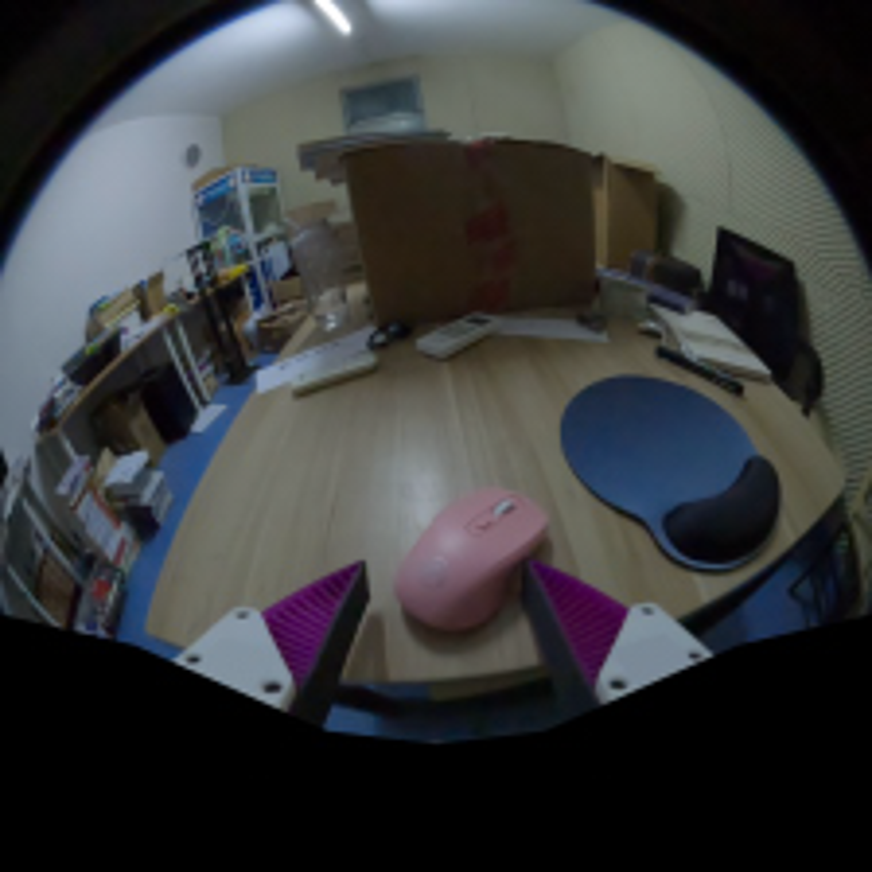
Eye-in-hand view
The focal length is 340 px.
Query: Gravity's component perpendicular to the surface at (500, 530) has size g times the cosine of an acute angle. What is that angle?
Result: approx. 13 deg
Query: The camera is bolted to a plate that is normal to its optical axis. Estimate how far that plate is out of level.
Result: approx. 51 deg
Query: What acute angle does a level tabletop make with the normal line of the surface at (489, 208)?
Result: approx. 0 deg
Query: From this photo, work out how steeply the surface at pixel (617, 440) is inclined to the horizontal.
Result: approx. 1 deg
